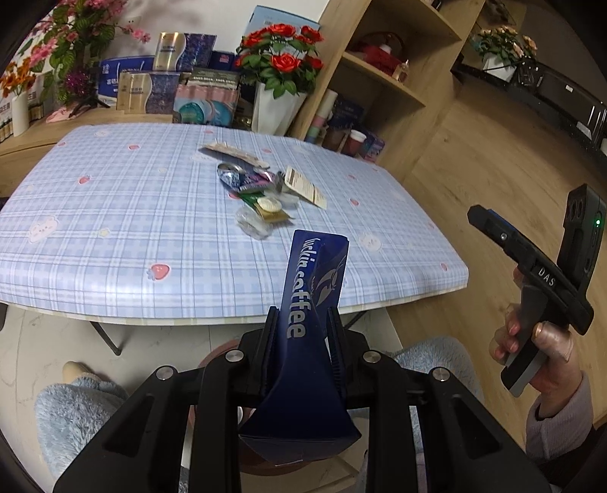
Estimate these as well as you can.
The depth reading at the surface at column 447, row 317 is 29.2 inches.
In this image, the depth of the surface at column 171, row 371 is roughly 2.6 inches.
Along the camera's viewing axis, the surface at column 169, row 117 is 24.7 inches out.
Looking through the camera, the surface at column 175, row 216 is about 12.6 inches away.
